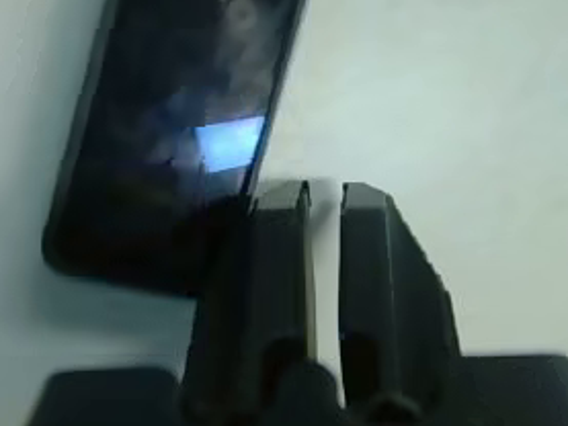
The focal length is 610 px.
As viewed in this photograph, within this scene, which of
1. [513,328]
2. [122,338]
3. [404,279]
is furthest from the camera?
[513,328]

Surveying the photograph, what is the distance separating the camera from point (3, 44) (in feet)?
0.314

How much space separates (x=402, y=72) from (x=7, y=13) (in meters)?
0.070

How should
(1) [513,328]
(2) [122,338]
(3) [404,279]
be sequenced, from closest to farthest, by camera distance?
(3) [404,279] → (2) [122,338] → (1) [513,328]

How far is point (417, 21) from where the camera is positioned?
0.120 metres

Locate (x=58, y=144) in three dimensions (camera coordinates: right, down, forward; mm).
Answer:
(-36, -11, 101)

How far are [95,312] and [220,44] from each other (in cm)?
5.0

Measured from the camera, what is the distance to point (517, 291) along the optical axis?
14.0 cm

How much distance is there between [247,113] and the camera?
10.4 centimetres

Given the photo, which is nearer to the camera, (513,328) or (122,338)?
(122,338)

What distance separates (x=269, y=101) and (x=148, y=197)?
26 mm

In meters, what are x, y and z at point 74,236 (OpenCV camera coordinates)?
(-0.033, 0.004, 0.099)

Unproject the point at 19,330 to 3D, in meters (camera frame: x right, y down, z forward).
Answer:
(-0.043, 0.020, 0.103)

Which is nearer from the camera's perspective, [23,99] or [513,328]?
[23,99]

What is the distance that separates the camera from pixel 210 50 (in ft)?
0.331

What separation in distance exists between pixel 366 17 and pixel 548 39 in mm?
46

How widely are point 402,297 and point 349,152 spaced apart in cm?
4.6

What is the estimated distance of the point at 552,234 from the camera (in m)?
0.141

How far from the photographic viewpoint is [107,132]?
98mm

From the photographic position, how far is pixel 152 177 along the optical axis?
0.331 ft

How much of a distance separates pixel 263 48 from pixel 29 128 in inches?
1.55

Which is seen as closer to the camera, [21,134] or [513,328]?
[21,134]

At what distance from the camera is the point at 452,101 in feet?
0.412
